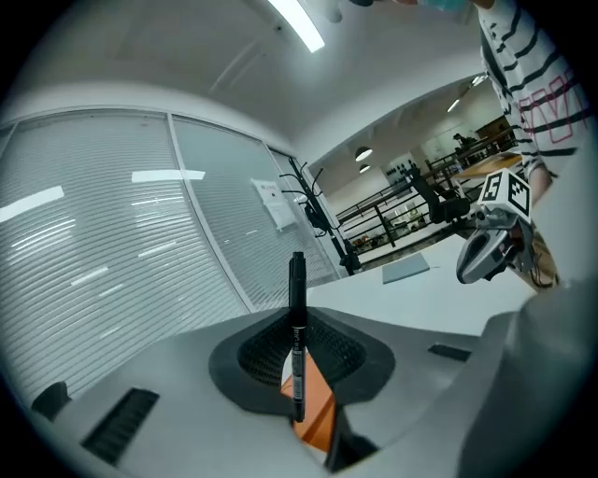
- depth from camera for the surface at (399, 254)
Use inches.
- Estimated at 84.5 inches.
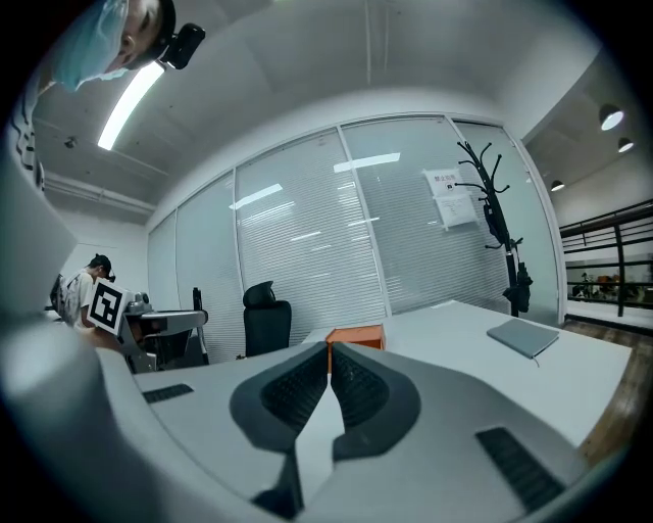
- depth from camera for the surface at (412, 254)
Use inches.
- Estimated at 38.5 inches.
